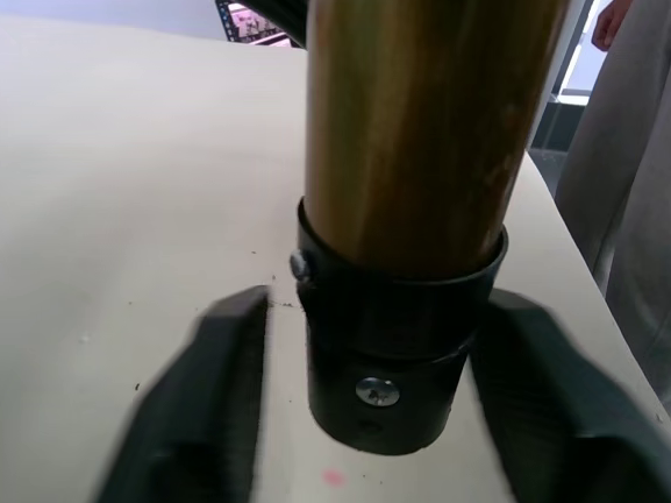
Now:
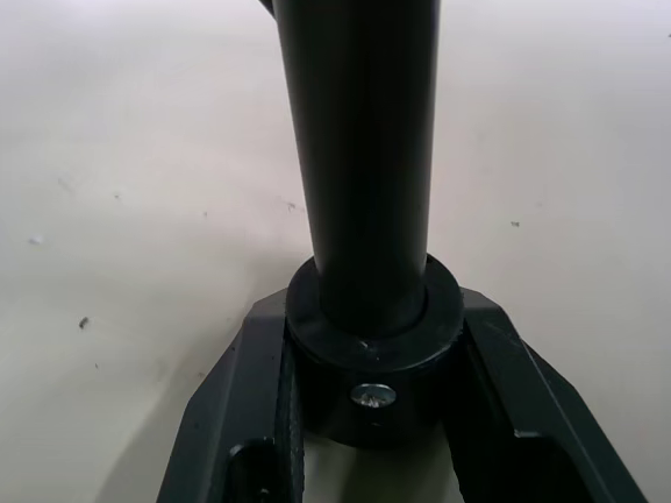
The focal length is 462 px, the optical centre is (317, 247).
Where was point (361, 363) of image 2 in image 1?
moved
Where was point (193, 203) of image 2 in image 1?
[182, 320]
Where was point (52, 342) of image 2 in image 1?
[112, 422]
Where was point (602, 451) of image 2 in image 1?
on the gripper
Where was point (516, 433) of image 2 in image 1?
on the gripper
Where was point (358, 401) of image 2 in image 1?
on the gripper
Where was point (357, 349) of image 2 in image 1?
moved
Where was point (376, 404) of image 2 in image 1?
on the gripper
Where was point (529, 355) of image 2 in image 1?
on the gripper
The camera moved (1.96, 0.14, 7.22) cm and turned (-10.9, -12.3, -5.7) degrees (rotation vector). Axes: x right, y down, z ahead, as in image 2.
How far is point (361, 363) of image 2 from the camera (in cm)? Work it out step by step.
Same point in image 1: it moved, so can't triangulate
Estimated depth ≈ 6.6 cm
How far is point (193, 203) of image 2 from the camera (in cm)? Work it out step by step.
Same point in image 1: (182, 320)
Lens distortion: small
With the camera's turn undone = (182, 320) rotated by (10.9, 12.3, 5.7) degrees = (284, 222)
Parallax in x = 284 − 193 = 91 px
Pixels from centre = 284 − 317 = -33 px
Depth = (focal length × move right − pixels from centre × move ahead) ÷ parallax = (462 × 1.96 − (-33) × 7.22) ÷ 91 = (905.52 − (-238.26)) ÷ 91 = 1143.78 ÷ 91 = 12.6 cm
